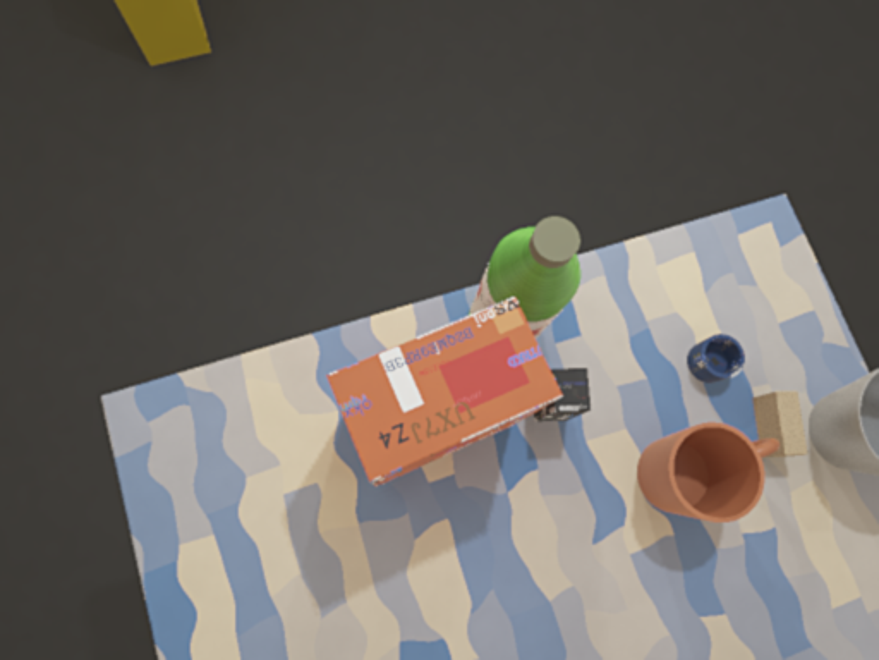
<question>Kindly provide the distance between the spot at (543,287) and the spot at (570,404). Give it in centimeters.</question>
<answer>11.9</answer>
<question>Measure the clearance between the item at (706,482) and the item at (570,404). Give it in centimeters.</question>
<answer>6.7</answer>
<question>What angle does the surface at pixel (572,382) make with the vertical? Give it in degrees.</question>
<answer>90</answer>
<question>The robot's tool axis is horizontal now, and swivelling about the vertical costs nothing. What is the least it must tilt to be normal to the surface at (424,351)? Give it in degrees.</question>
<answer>90</answer>
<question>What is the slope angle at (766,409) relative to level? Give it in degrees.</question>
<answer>90</answer>
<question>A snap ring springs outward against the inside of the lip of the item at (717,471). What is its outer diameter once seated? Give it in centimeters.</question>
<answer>6.9</answer>
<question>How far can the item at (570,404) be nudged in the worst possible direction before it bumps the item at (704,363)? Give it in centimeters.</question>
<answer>11.8</answer>
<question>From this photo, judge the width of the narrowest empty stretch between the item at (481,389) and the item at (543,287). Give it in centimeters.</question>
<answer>0.8</answer>
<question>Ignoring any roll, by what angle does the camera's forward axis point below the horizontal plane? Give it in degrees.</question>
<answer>76</answer>
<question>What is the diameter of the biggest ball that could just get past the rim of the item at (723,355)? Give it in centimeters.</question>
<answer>3.3</answer>
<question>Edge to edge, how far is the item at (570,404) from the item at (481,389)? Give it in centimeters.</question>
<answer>2.1</answer>
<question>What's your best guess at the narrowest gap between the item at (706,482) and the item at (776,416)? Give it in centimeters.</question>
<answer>1.4</answer>
